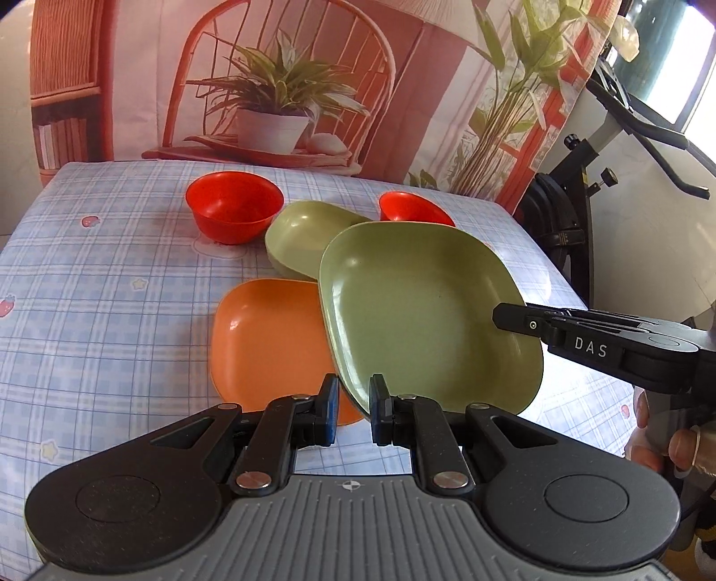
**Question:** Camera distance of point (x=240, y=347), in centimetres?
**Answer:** Close to 28.4 cm.

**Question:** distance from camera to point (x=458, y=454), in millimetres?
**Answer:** Looks like 67 mm.

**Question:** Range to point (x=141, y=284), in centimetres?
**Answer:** I'd say 30.0 cm.

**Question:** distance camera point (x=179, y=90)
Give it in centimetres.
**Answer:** 45.4 cm, roughly.

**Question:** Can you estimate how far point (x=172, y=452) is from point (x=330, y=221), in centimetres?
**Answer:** Around 39.7 cm.

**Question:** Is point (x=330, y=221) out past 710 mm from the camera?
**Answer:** No.

